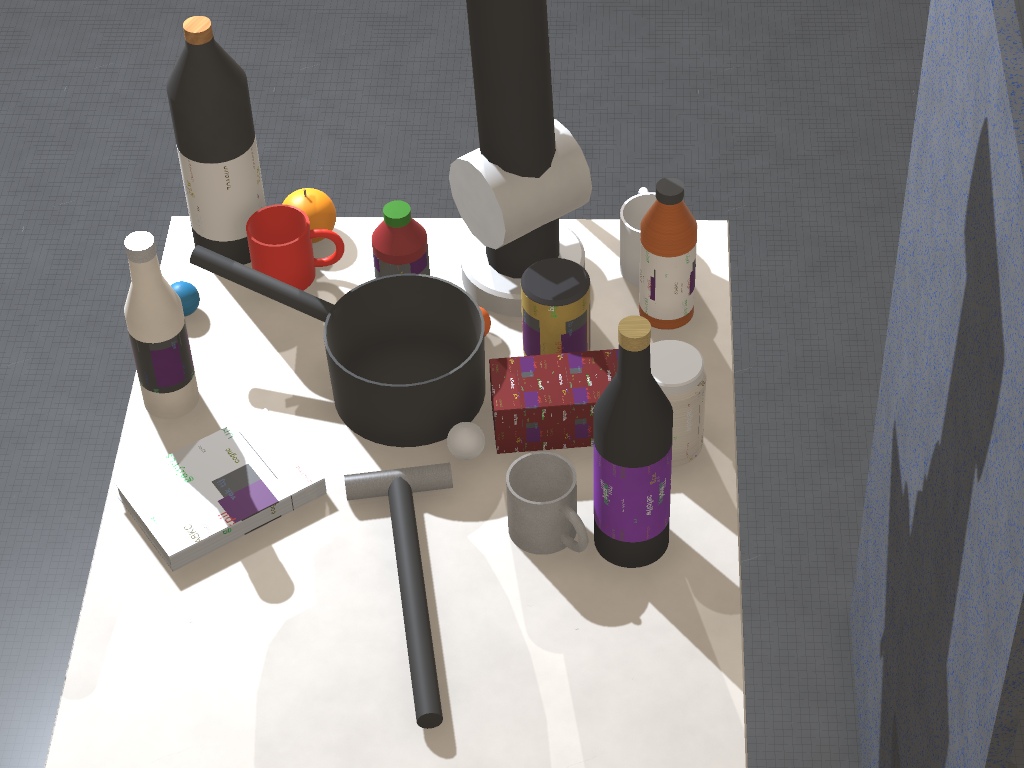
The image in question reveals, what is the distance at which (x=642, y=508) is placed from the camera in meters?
2.12

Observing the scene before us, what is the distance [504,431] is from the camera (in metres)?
2.27

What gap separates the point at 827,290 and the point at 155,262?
1.59 meters

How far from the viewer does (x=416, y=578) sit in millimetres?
2152

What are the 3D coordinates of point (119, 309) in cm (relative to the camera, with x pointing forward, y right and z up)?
(356.0, -64.0, 12.2)

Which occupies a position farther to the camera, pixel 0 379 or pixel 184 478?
pixel 0 379

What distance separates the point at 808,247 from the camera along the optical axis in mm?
3614

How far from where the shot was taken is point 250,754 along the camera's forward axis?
2042mm

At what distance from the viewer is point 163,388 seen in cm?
231.2

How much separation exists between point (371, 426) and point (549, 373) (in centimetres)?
19.6

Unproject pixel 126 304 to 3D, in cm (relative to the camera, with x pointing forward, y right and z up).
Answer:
(225.5, -39.9, 8.2)

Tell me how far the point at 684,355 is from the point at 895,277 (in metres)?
0.48

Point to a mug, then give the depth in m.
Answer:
(544, 504), 2.144 m

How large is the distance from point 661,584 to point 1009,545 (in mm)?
455

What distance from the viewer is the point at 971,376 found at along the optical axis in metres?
2.01

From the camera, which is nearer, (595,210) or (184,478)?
(184,478)

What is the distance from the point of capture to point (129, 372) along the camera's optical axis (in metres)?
3.46
